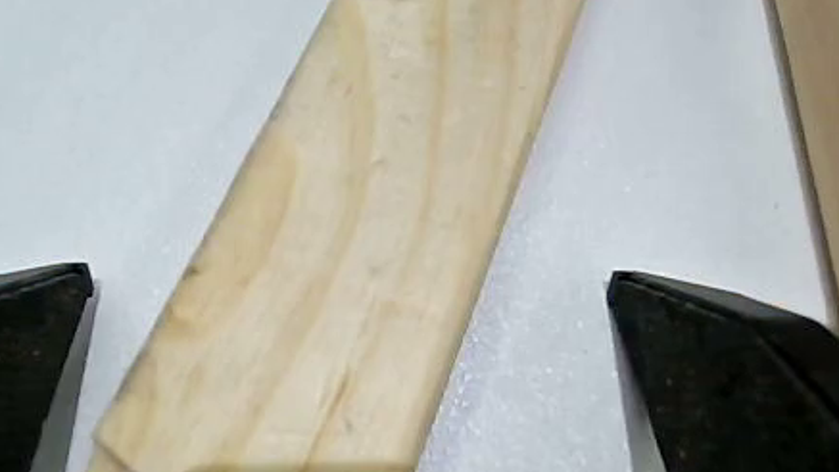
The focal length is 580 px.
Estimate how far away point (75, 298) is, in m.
0.09
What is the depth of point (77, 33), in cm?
12.6
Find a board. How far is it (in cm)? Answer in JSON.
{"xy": [265, 428], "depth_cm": 7.2}
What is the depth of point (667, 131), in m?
0.11
